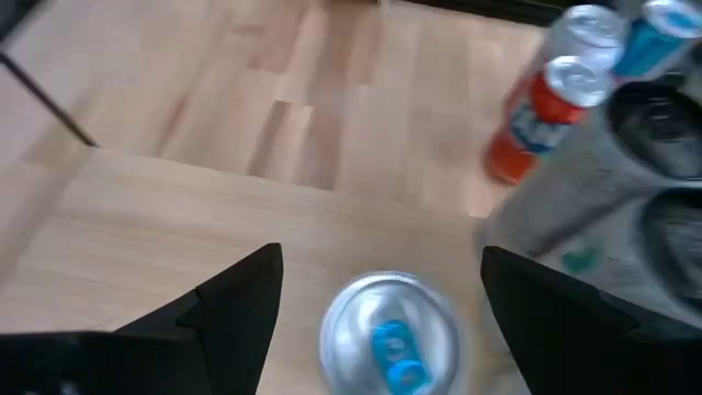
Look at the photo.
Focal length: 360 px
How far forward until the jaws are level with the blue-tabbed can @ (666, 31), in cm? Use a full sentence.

Along the gripper's pointing direction, the blue-tabbed can @ (666, 31) lies ahead of the fingertips by 23.6 centimetres.

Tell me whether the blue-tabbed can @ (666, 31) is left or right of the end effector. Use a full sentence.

To bring the tool in line with the blue-tabbed can @ (666, 31), nudge it right.

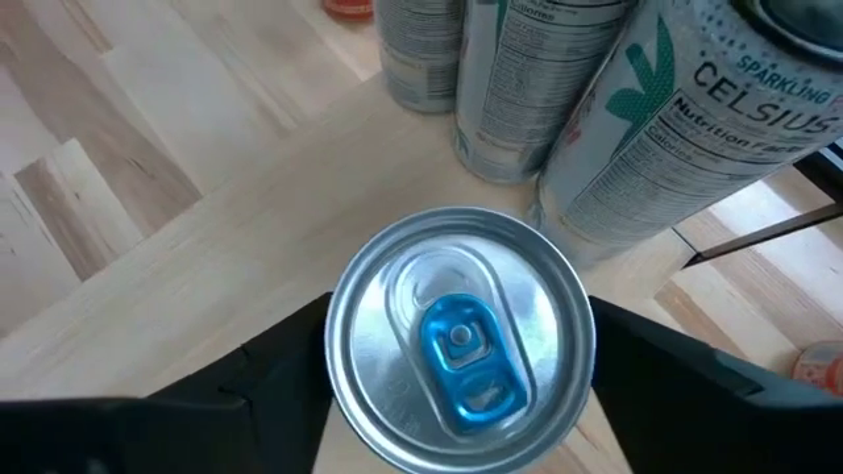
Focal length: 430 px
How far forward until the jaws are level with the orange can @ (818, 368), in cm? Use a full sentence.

Along the gripper's pointing direction, the orange can @ (818, 368) lies ahead of the fingertips by 9.6 centimetres.

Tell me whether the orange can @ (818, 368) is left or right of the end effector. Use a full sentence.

To bring the tool in line with the orange can @ (818, 368), nudge it right.

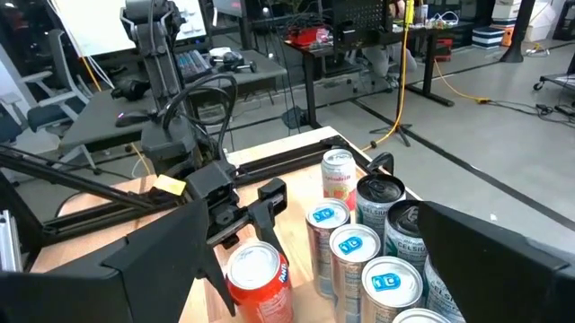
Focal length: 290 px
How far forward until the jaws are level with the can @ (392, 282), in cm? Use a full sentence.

Along the gripper's pointing direction, the can @ (392, 282) lies ahead of the fingertips by 10.6 centimetres.

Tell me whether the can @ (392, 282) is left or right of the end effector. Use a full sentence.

To bring the tool in line with the can @ (392, 282), nudge it right.

